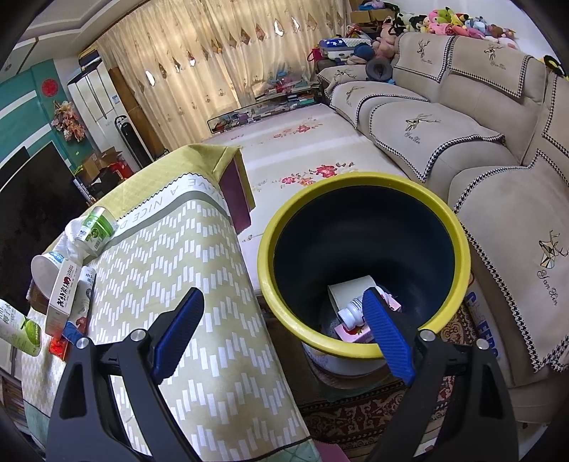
### Who's closer to the camera, the yellow-rimmed dark bin at x=363, y=263 or the table at x=185, y=256?
the table

### What distance separates the pale box at x=350, y=290 from pixel x=154, y=119? Roughly is fine.
2957 mm

### Determine the distance from the yellow-rimmed dark bin at x=363, y=263 to the table at x=185, y=256. Roughly is fine.
289 mm

### At what distance from the camera does the small white bottle at x=350, y=315 appear? Roughly is fine.
323 mm

### Depth of the pale box at x=350, y=290 from the viewer? Roughly is fine.
374 mm

### How far is the pink carton at x=350, y=334 away from the small white bottle at x=350, y=315? Roughly is fine.
40 mm

